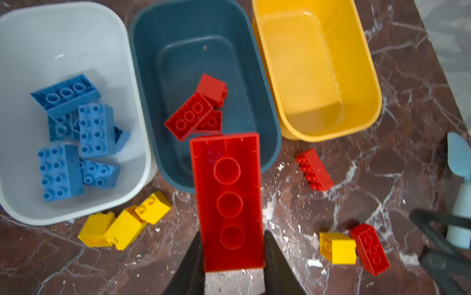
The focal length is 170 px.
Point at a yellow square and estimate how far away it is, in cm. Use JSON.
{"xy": [128, 225], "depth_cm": 22.0}
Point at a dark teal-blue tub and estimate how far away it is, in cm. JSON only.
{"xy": [192, 38], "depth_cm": 27.8}
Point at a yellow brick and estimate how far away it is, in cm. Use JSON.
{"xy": [337, 245], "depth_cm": 25.0}
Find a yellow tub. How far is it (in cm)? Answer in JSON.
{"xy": [322, 79], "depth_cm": 30.9}
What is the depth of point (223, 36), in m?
0.283
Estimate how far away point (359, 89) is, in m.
0.272
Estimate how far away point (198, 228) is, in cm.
25.9
